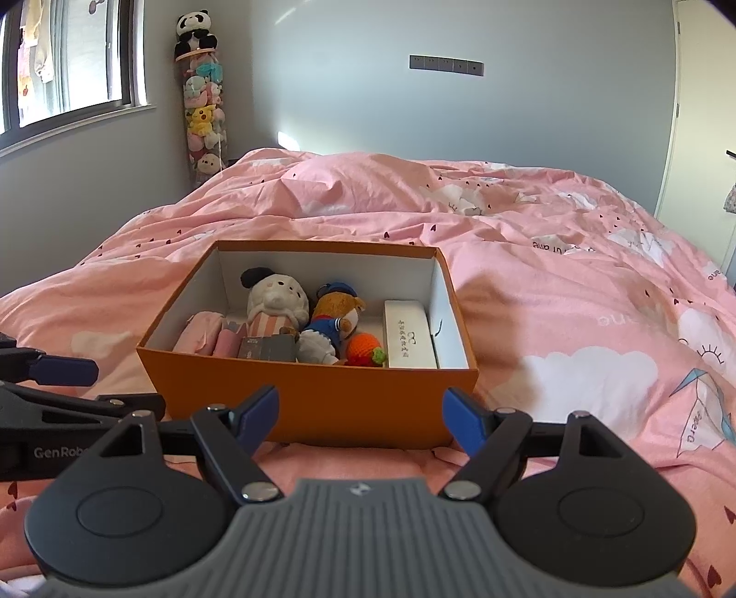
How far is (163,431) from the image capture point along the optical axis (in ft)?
0.248

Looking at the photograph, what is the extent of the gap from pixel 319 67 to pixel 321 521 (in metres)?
2.104

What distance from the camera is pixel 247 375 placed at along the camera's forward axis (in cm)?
26.1

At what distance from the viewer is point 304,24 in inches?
55.18

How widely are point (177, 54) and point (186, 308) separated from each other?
2062 millimetres

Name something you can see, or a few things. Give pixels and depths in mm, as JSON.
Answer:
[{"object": "orange knitted fruit", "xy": [366, 351], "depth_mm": 388}, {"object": "rumpled pink duvet", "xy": [575, 285], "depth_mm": 354}, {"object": "open orange box", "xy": [318, 391], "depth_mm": 269}, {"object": "long white case", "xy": [408, 341], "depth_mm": 407}, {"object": "grey box", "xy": [269, 348], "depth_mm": 326}, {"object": "white plush", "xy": [276, 299], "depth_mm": 401}]

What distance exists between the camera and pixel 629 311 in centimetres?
28.3

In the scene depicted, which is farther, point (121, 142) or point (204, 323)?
point (121, 142)

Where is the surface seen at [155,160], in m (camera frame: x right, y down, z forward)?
(-1.189, -0.890, 1.548)

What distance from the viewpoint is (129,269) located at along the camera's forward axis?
1.363 feet

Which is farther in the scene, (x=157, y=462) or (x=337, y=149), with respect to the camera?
(x=337, y=149)

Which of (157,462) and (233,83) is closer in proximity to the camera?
(157,462)

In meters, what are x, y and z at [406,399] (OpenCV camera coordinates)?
(0.035, 0.067, 0.270)

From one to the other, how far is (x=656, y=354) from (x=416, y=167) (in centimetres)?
73.2

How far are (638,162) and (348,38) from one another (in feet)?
5.838

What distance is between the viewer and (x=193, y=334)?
1.064ft

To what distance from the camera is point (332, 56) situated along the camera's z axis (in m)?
1.515

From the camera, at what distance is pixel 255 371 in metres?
0.259
